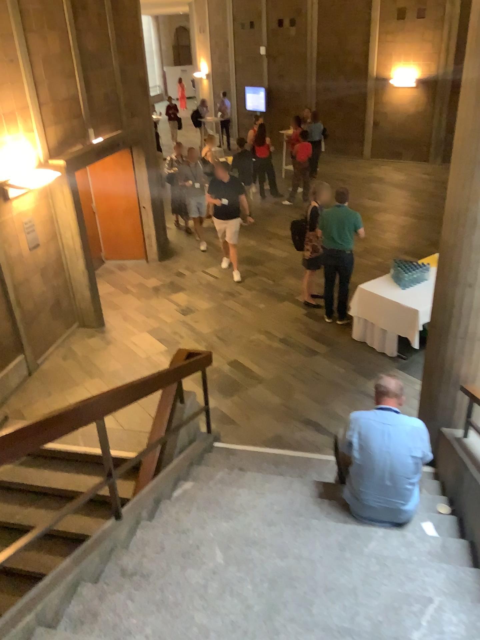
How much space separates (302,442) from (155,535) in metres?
1.96

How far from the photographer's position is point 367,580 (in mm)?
2646

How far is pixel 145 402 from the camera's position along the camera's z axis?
10.2ft

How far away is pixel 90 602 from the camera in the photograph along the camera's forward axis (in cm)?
238

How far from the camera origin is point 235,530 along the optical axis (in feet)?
10.5

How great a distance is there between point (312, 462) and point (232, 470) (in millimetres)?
681

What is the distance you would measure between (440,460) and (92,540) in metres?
2.74

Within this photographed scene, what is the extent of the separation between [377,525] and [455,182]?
2.36 meters

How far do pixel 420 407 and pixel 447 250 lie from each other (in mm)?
1360

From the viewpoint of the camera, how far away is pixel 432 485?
12.2 ft

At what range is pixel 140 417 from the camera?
121 inches

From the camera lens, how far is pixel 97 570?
258cm

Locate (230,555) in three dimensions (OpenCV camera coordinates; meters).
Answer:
(-0.05, 1.32, 2.89)

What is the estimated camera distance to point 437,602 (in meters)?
2.44

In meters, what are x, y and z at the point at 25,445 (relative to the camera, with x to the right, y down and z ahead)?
(-0.86, 0.53, 2.13)

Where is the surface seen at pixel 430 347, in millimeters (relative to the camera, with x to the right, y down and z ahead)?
(1510, 272, 4191)

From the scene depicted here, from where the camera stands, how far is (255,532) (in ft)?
10.4
